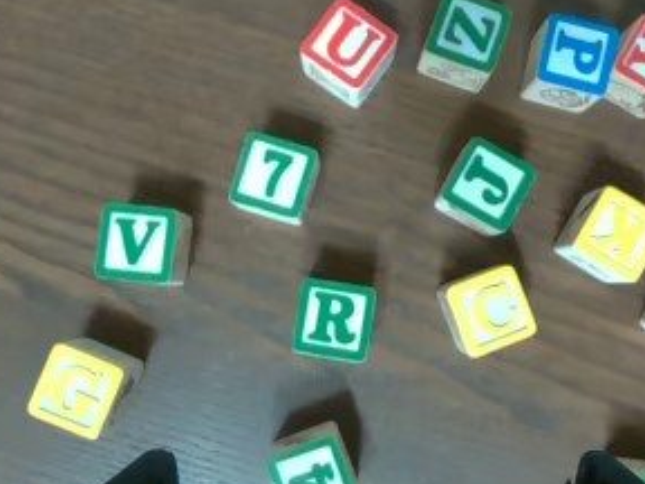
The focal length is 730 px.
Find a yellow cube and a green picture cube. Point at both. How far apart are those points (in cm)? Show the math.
Yellow cube: pixel (484, 299), depth ~ 29.1 cm
Green picture cube: pixel (330, 328), depth ~ 28.9 cm
Offset across the image ~ 6.3 cm
Depth offset = 29.1 - 28.9 = 0.2 cm
Distance = sqrt(offset across the image**2 + depth offset**2) = sqrt(6.3**2 + 0.2**2) = 6.3 cm
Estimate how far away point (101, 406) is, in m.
0.283
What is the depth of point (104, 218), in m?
0.289
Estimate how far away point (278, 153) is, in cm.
29.3
